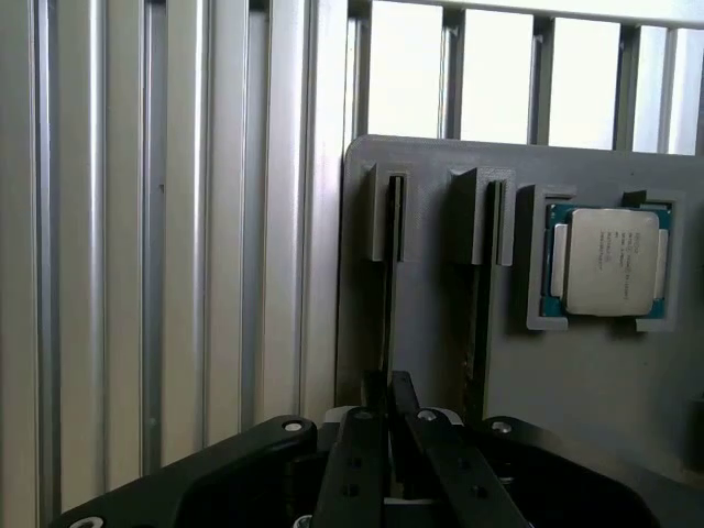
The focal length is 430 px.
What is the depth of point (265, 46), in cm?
17.7
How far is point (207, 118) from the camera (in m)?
0.17
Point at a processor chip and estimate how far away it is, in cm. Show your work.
Pixel: (612, 242)
Edges: (608, 316), (614, 209)
Size in the image = sqrt((614 - 608)^2 + (316 - 209)^2) = 107 px
Physical size ≈ 4.3 cm
Distance from the camera = focal length * physical size / size in the image = 430 * 4.3 / 107 = 17.3 cm
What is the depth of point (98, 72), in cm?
16.8
